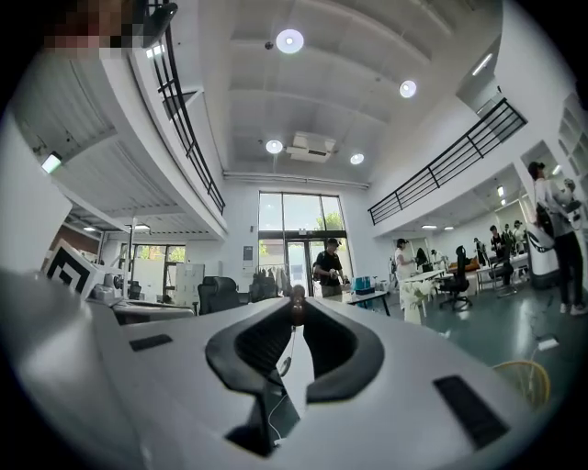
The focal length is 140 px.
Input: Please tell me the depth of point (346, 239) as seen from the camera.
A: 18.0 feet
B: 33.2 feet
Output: A
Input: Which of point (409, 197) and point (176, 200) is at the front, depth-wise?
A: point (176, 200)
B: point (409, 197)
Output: A
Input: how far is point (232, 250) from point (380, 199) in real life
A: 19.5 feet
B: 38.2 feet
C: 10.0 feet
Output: A
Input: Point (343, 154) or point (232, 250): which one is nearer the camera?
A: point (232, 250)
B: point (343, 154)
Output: A
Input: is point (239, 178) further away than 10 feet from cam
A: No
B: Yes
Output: B
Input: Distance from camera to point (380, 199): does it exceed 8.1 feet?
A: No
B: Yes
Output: B
